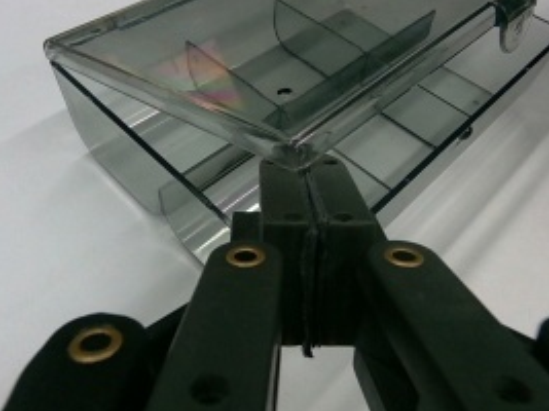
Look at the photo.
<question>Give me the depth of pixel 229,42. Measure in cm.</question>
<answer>Close to 21.9 centimetres.</answer>
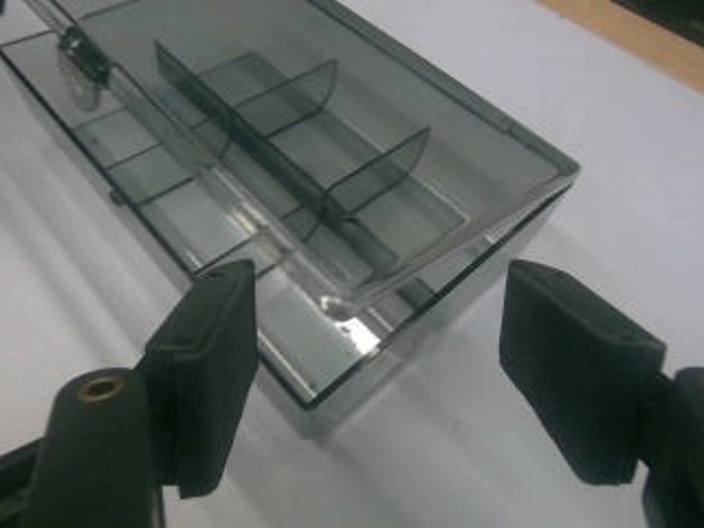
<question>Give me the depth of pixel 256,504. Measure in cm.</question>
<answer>Close to 13.9 centimetres.</answer>
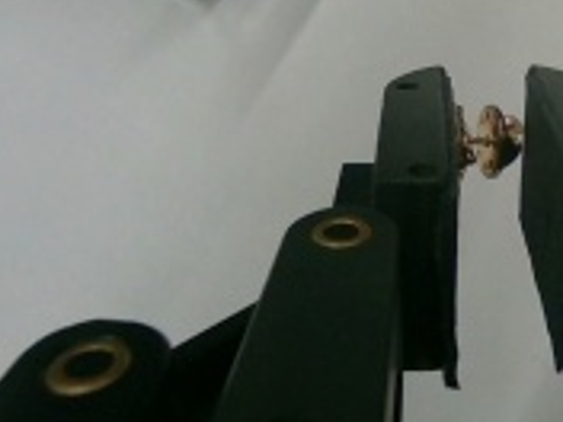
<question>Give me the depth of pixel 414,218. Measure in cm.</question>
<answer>Close to 7.9 centimetres.</answer>
